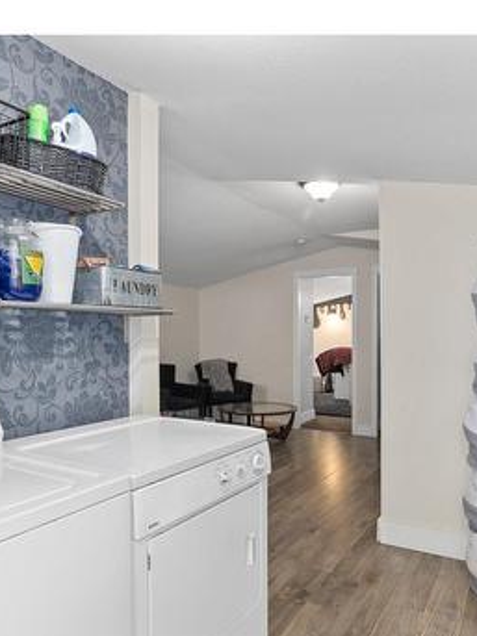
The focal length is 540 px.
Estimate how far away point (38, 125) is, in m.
1.461
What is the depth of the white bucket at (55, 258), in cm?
149.6
